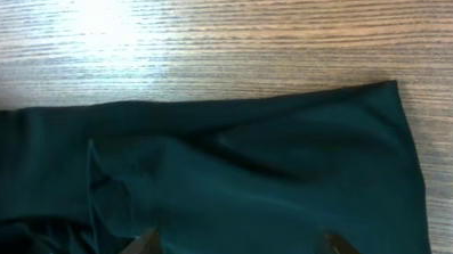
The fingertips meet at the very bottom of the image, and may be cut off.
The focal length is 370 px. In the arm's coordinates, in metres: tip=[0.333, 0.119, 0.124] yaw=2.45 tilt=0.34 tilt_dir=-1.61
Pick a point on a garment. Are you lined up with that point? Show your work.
Garment: at (341, 163)
Going straight down, the gripper lands at: (294, 135)
Gap right in the image ~ 0.029 m
Gap up in the image ~ -0.014 m
Image right, in the arm's axes = (cos(yaw), sin(yaw)) = (cos(2.45), sin(2.45)) = (-0.770, 0.638)
Image up, in the arm's axes = (-sin(yaw), cos(yaw)) = (-0.638, -0.770)
Move = gap right * image right + gap up * image up = 0.029 * (-0.770, 0.638) + (-0.014) * (-0.638, -0.770) = (-0.013, 0.029) m
Goal = tip + move = (0.333, 0.119) + (-0.013, 0.029) = (0.320, 0.148) m
Distance to move = sqrt((-0.013)**2 + 0.029**2) = 0.032 m
Lined up (within 0.02 m)? 0.032 >= 0.02, so no
